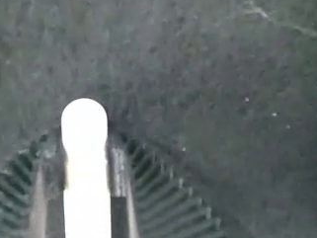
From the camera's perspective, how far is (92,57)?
11.5cm

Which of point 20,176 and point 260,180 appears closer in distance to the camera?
point 20,176

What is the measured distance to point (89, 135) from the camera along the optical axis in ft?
0.384

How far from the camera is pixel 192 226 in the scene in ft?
0.308

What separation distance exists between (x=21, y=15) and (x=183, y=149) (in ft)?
0.184

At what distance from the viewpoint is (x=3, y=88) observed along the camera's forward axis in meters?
0.116

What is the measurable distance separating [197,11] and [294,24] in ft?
0.081

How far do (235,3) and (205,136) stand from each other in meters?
0.036

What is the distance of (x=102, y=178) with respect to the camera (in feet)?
0.394

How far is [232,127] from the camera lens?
12.4 cm

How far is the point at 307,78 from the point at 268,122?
0.59 inches

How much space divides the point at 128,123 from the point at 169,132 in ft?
0.037

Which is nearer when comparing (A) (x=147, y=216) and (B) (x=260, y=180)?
(A) (x=147, y=216)

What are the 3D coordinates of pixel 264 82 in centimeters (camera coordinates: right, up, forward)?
(2.8, 1.0, 12.0)

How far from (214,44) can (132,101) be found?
0.085 ft

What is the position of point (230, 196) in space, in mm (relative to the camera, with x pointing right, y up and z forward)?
(20, -22, 130)

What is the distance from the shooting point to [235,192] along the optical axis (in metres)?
0.130

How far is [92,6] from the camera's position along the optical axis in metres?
0.110

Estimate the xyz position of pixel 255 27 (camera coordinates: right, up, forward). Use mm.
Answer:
(24, 23, 115)

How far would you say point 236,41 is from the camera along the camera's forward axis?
0.380ft
